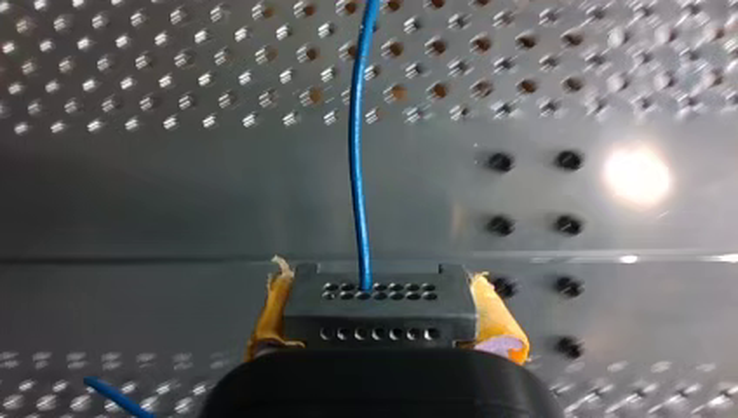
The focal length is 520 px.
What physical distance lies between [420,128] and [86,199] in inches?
6.80

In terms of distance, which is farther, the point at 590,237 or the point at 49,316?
the point at 49,316

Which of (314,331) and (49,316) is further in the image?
(49,316)

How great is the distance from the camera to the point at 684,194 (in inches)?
9.38

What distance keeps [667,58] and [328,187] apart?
6.39 inches

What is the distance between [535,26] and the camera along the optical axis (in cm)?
23.5

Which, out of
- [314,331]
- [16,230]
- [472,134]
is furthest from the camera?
[16,230]

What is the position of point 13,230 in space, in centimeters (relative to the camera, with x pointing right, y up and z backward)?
(-18.7, -0.4, -27.5)

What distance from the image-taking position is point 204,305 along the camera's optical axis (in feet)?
0.89

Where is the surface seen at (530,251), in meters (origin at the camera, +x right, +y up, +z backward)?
(0.075, -0.013, -0.249)

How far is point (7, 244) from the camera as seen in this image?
277 millimetres

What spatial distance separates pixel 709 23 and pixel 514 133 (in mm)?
94

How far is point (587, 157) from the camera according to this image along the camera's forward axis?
0.24 m

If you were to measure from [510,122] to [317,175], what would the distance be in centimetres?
9.4

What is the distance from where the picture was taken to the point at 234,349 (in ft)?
0.89

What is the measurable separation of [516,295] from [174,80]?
19.5cm

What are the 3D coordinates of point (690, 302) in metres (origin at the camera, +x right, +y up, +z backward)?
(0.148, -0.036, -0.245)

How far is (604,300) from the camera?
0.25m

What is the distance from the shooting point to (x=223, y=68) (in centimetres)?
25.1

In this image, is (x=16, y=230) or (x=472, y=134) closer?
(x=472, y=134)

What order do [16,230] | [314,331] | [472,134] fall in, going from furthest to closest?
1. [16,230]
2. [472,134]
3. [314,331]

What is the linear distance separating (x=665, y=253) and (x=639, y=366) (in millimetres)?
56

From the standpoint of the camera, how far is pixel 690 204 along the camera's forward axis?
0.783 feet
